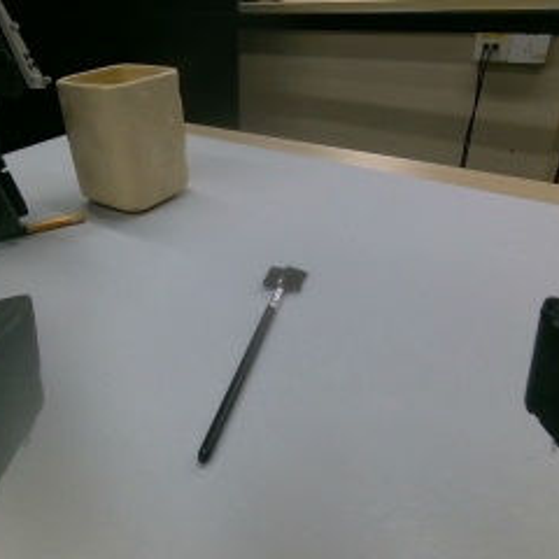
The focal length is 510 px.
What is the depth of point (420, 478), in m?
0.21
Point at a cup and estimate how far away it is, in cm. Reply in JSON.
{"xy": [119, 98], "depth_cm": 39.0}
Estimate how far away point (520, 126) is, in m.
1.34
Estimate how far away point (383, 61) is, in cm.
145.9
